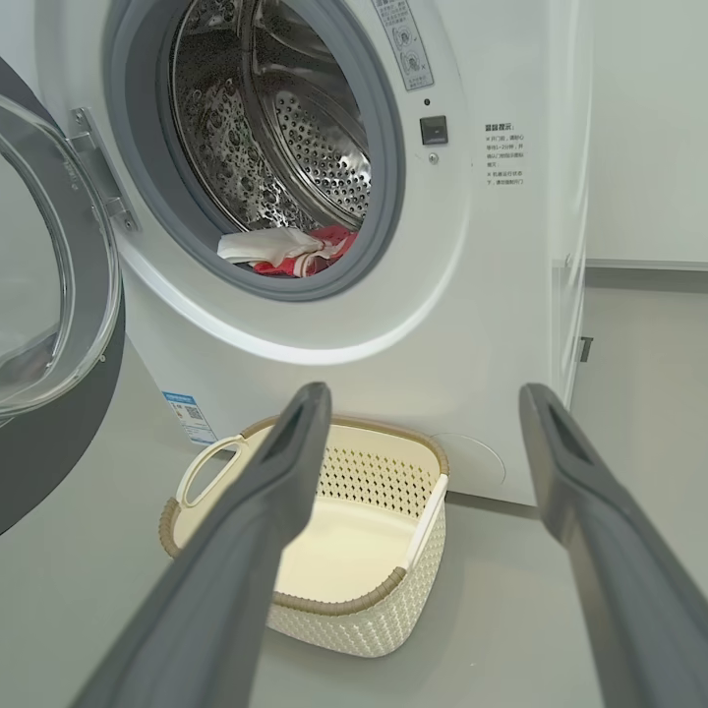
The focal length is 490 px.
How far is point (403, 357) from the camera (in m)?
0.524
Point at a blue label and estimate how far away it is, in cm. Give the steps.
Location: (189, 412)
Opposite edges: (176, 393), (208, 444)
Size in the image = √((208 - 176)² + (444 - 393)²) = 60 px
Real size ≈ 9.6 cm
Distance = focal length × real size / size in the image = 490 × 9.6 / 60 = 78.4 cm
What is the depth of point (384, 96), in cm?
38.3
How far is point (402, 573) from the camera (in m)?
0.431
